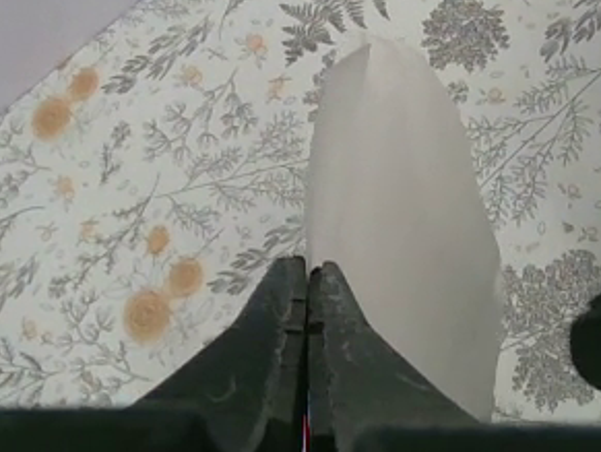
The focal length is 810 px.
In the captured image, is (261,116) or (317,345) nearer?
(317,345)

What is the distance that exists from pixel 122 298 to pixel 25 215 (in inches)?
4.98

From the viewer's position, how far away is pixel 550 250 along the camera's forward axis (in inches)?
19.31

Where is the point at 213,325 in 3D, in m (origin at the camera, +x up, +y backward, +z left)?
(-0.069, -0.573, 0.060)

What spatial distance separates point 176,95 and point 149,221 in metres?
0.102

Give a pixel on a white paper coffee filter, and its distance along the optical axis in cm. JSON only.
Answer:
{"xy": [401, 223], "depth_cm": 15.1}

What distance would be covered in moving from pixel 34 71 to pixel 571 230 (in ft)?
1.509

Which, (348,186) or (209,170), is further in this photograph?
(209,170)

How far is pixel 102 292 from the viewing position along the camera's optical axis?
618 mm

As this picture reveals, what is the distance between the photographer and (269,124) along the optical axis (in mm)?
592

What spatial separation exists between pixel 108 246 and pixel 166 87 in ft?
0.436

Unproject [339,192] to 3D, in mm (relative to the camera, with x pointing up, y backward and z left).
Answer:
(6, -142, -7)

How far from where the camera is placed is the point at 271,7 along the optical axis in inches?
24.22

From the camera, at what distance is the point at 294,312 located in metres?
0.110

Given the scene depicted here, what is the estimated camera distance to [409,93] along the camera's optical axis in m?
0.152

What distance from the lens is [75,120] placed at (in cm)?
66.9

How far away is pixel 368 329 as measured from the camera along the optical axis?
0.334ft

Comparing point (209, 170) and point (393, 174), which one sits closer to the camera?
point (393, 174)
